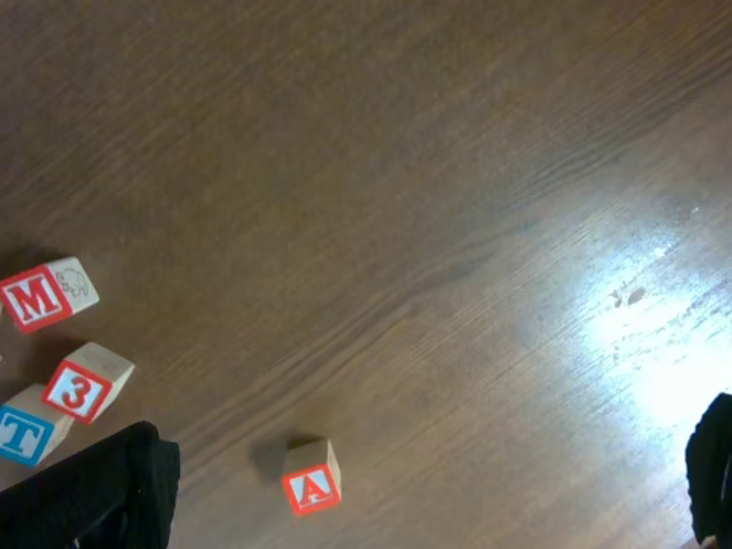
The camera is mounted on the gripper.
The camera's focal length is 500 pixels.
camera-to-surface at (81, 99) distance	29.0 cm
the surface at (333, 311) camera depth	32.1 cm
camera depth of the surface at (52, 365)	31.8 cm
